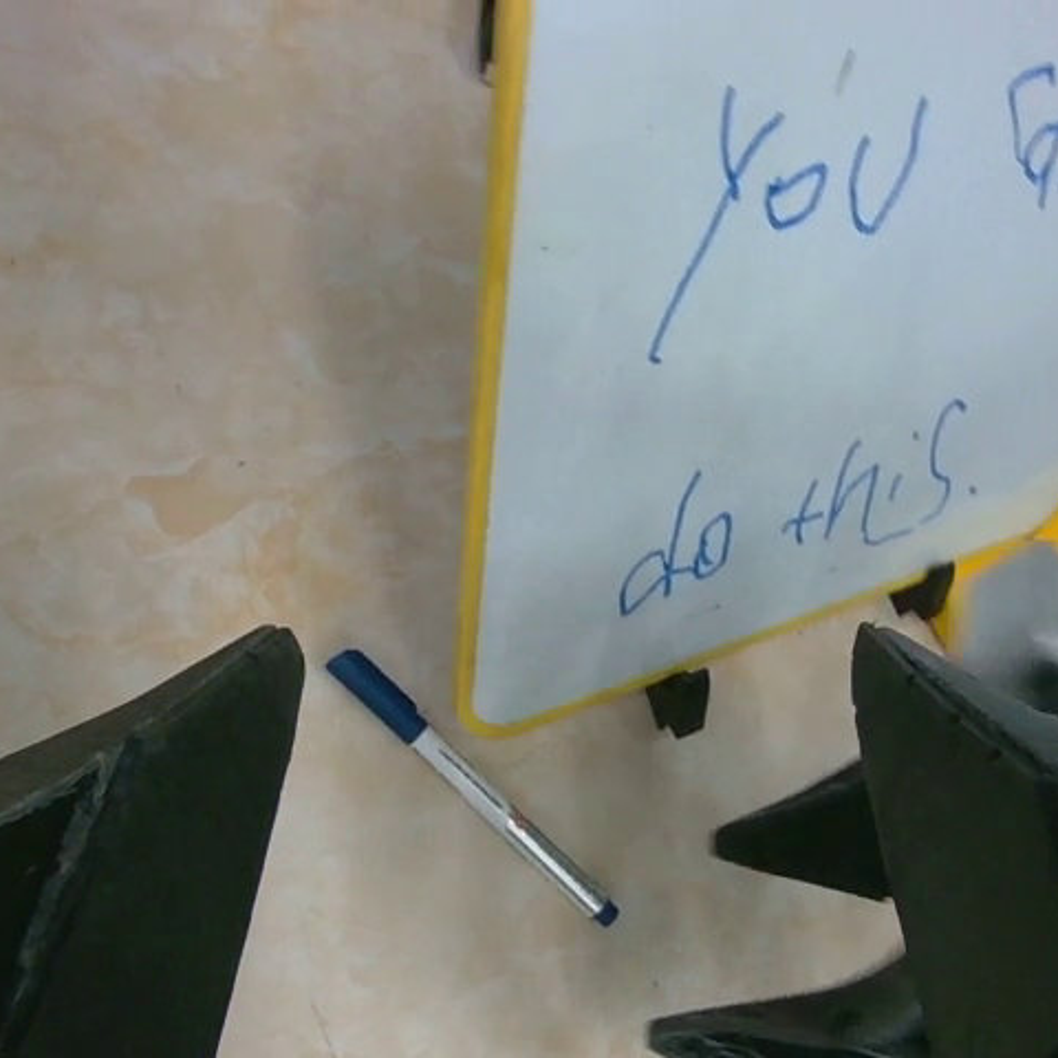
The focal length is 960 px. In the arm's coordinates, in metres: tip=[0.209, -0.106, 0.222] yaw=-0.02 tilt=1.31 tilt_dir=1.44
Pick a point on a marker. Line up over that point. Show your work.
Marker: at (353, 671)
Spot straight below the gripper: (319, 814)
Gap right in the picture: about 0.004 m
Gap up in the picture: about 0.048 m
Picture right, in the arm's axes = (cos(yaw), sin(yaw)) = (cos(-0.02), sin(-0.02)) = (1.000, -0.020)
Picture up, in the arm's axes = (-sin(yaw), cos(yaw)) = (0.020, 1.000)
Move = gap right * picture right + gap up * picture up = 0.004 * (1.000, -0.020) + 0.048 * (0.020, 1.000) = (0.005, 0.048) m
New position = tip + move = (0.209, -0.106) + (0.005, 0.048) = (0.214, -0.058) m
Distance to move = sqrt(0.005^2 + 0.048^2) = 0.048 m
Already lined up (within 0.02 m)? 0.048 >= 0.02, so no
